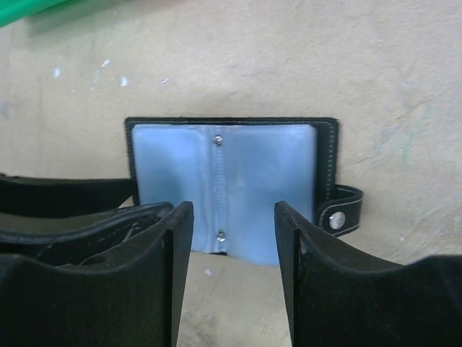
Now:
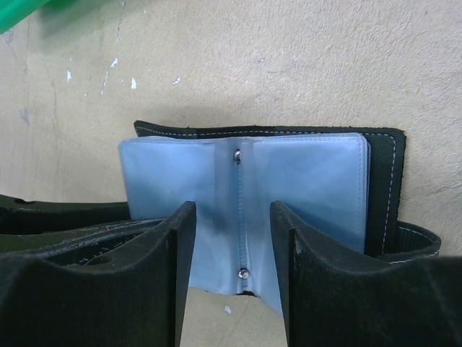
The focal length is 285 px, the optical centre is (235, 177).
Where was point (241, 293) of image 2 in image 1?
[218, 252]
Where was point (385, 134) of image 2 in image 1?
[326, 122]
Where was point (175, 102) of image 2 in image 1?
[163, 97]
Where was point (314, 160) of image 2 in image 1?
[277, 141]
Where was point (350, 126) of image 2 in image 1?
[302, 117]
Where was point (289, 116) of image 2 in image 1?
[258, 109]
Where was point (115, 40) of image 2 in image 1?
[107, 44]
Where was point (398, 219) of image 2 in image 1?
[336, 182]
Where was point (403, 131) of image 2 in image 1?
[338, 120]
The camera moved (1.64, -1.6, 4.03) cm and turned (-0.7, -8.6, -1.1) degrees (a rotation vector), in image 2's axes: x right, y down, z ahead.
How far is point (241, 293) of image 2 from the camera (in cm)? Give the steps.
Same point in image 1: (218, 252)
Lens distortion: small
Without the rotation = (218, 252) rotated by (0.7, 8.6, 1.1) degrees = (259, 248)
Parallax in y = 248 − 293 = -45 px
Pixels from centre = 248 − 177 = 71 px
Depth = (focal length × move down − pixels from centre × move ahead) / parallax = (285 × (-1.6) − 71 × 4.03) / (-45) = (-456 − 286.13) / (-45) = -742.13 / (-45) = 16.5 cm
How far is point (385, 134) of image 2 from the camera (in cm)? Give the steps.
Same point in image 1: (326, 122)
Lens distortion: small
Without the rotation = (326, 122) rotated by (0.7, 8.6, 1.1) degrees = (377, 117)
Parallax in y = 117 − 134 = -17 px
Pixels from centre = 117 − 177 = -60 px
Depth = (focal length × move down − pixels from centre × move ahead) / parallax = (285 × (-1.6) − (-60) × 4.03) / (-17) = (-456 − (-241.8)) / (-17) = -214.2 / (-17) = 12.6 cm
